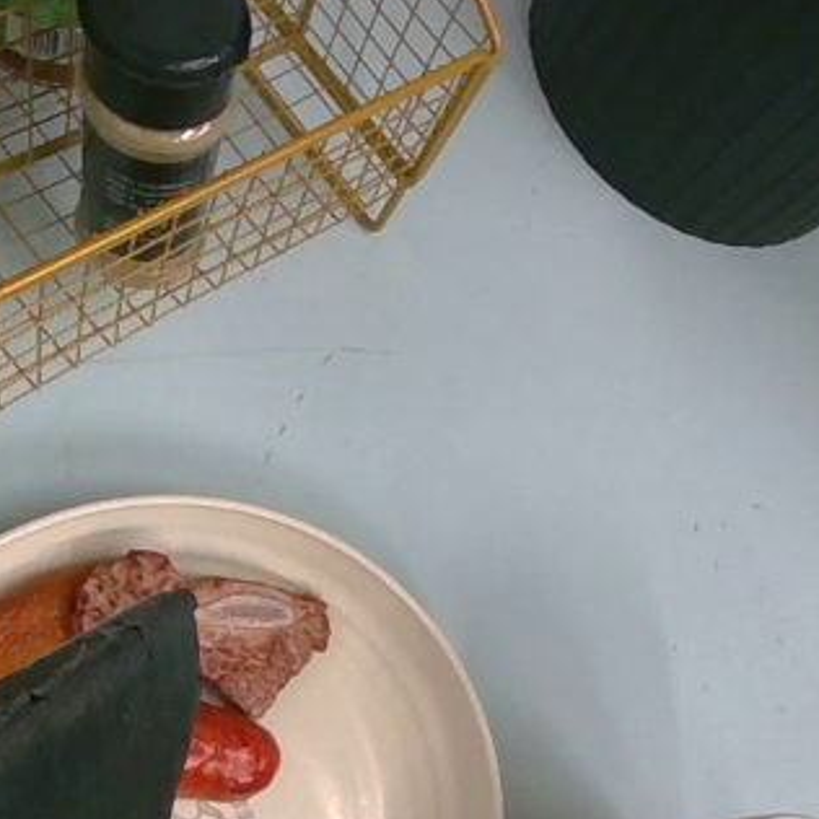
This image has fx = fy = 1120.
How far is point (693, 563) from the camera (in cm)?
45.3
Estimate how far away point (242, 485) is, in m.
0.39
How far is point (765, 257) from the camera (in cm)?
52.6
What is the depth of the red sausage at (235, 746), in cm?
32.9
